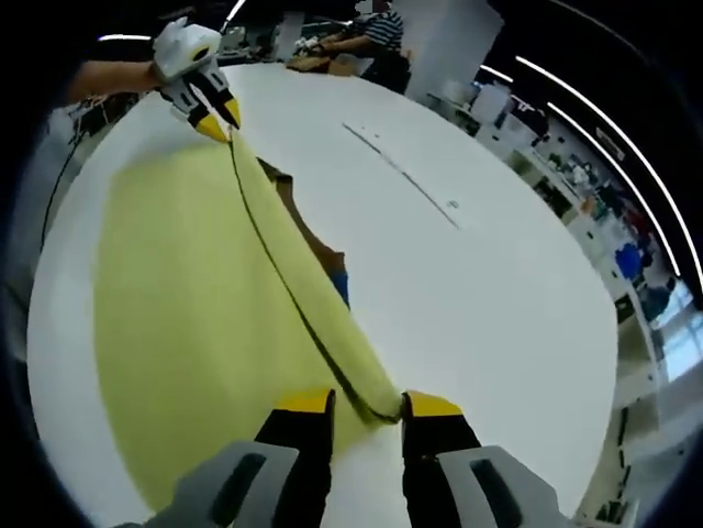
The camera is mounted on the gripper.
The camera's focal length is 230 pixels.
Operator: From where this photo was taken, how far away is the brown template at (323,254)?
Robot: Approximately 17.7 centimetres.
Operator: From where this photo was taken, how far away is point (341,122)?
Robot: Approximately 37.2 centimetres.
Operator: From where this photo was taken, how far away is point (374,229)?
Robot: Approximately 21.9 centimetres.
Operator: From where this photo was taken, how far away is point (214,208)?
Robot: Approximately 16.9 centimetres.
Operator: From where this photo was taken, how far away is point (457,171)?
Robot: Approximately 39.2 centimetres.
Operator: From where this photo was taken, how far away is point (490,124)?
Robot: Approximately 153.7 centimetres.
